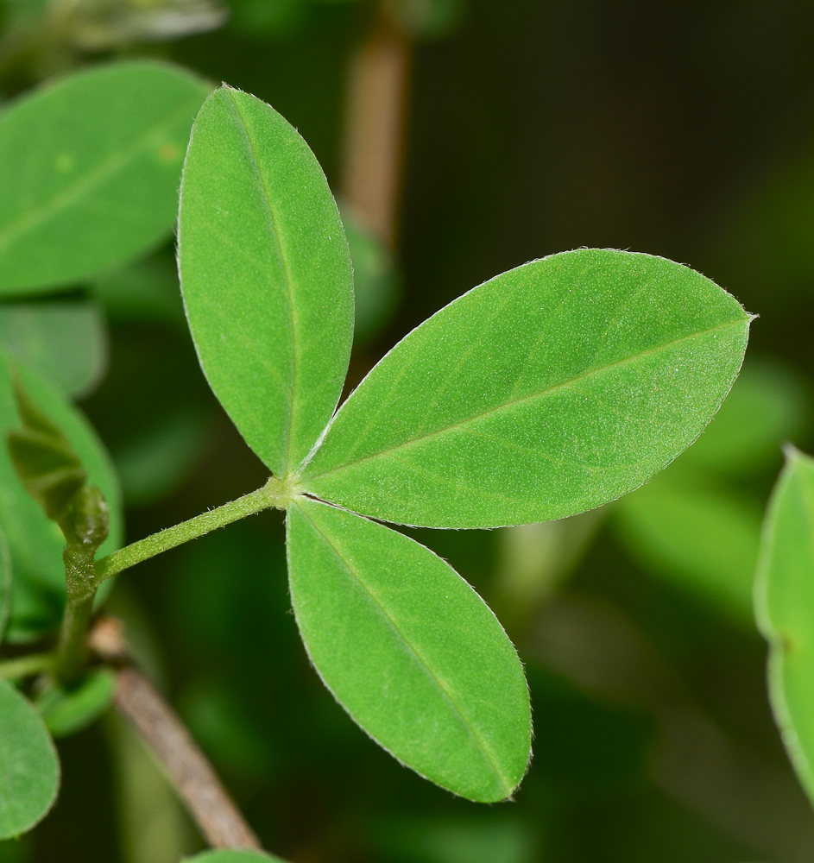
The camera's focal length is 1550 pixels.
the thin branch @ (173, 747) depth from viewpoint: 8.3 cm
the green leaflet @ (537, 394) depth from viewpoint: 6.9 cm
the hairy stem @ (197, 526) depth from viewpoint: 6.5 cm
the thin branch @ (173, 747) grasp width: 0.2 cm
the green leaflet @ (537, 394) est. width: 1.1 cm
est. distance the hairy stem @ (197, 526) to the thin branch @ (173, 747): 2.2 cm
